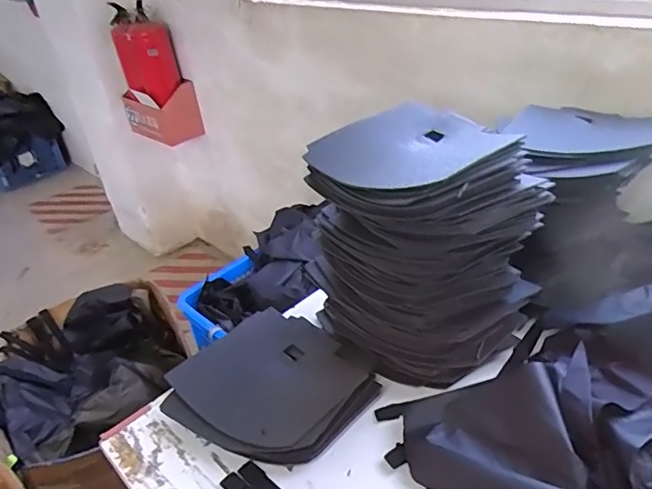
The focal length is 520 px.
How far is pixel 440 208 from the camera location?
0.529 meters

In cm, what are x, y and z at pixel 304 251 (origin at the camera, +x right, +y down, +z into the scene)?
(-4.8, 1.7, 118.2)

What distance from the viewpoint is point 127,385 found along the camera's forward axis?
1.176 meters

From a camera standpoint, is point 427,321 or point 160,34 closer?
point 427,321

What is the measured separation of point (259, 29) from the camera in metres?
1.478

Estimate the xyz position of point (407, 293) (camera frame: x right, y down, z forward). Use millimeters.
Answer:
(98, 59, 617)

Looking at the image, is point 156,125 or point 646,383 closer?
point 646,383

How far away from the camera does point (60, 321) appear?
53.92 inches

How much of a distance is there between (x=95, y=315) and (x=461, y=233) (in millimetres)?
1096

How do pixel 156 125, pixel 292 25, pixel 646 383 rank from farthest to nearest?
1. pixel 156 125
2. pixel 292 25
3. pixel 646 383

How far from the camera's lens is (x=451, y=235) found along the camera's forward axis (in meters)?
0.556

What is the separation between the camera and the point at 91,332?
4.380ft

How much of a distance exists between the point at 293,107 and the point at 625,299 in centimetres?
108.4

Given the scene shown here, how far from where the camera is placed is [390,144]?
0.638m

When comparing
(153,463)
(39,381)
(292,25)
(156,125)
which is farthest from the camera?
(156,125)

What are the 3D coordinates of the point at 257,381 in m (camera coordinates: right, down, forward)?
(-0.087, 0.177, 0.668)

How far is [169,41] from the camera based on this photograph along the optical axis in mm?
1765

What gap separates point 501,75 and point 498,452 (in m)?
0.722

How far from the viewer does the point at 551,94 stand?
36.79 inches

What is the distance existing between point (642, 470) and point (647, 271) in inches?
14.71

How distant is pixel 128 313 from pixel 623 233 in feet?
3.621

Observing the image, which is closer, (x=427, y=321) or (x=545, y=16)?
(x=427, y=321)

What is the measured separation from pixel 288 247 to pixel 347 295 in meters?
0.503
